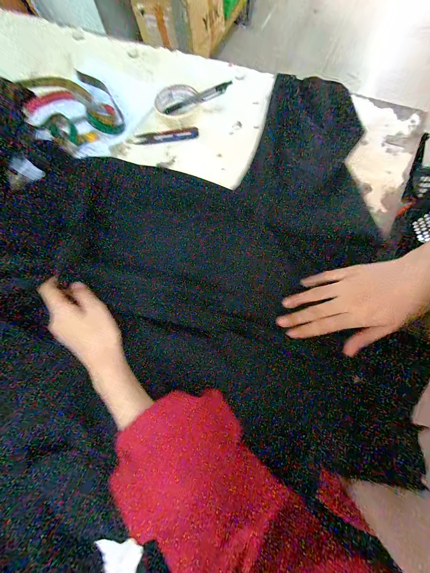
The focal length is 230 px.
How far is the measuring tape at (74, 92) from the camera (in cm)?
45.5
